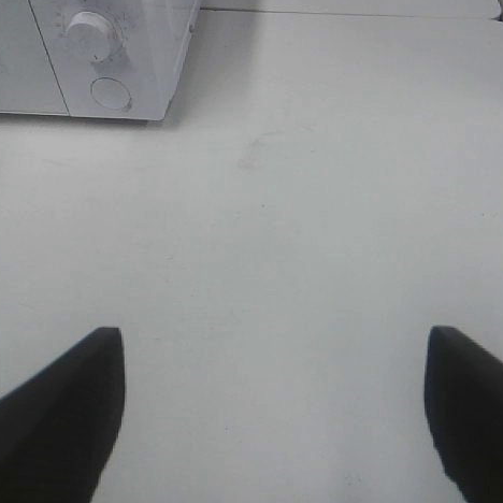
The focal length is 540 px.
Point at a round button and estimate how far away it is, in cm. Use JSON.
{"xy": [110, 94], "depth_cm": 49.9}
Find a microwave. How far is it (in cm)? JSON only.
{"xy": [90, 52], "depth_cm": 44.8}
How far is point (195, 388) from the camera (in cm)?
36.6
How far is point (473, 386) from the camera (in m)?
0.096
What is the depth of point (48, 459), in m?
0.079
